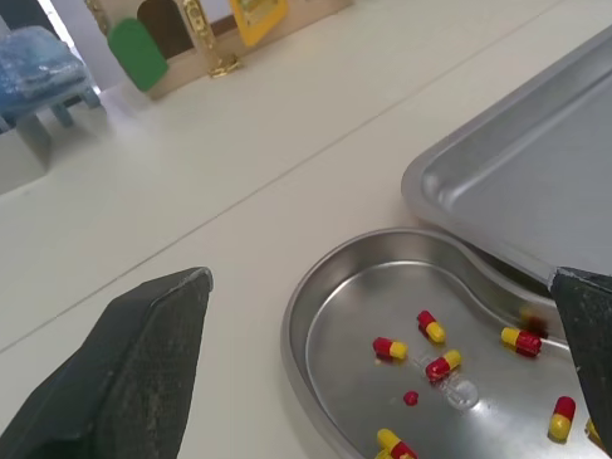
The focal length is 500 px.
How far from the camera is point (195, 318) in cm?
9.4

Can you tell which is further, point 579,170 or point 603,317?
point 579,170

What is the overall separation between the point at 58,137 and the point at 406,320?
1.696 feet

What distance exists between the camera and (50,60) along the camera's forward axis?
1.780 feet

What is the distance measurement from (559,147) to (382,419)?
22.4 cm

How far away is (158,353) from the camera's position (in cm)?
7.5

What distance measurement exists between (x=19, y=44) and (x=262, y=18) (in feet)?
0.862

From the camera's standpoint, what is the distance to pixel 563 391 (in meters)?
0.198

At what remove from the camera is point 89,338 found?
0.232 feet

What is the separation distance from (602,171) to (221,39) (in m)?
0.466

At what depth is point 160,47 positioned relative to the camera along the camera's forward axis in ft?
1.954

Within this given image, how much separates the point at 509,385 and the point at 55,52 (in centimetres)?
55.8

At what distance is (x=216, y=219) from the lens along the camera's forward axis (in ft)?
1.241

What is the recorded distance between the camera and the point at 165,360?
0.252 ft

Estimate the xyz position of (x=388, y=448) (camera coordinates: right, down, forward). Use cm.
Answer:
(3.4, 9.0, 20.0)

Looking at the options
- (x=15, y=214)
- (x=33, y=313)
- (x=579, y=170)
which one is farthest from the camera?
(x=15, y=214)

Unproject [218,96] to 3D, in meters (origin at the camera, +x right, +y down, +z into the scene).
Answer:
(-0.097, -0.148, 0.561)

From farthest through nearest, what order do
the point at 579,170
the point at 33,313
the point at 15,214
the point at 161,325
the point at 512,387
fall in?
the point at 15,214
the point at 33,313
the point at 579,170
the point at 512,387
the point at 161,325

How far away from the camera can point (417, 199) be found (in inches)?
11.23

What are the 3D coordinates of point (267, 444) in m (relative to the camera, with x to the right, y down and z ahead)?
(-0.017, 0.097, 0.224)

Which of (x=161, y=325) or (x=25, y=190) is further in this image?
(x=25, y=190)

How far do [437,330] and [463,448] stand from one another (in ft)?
0.182

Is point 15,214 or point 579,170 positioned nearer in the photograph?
point 579,170
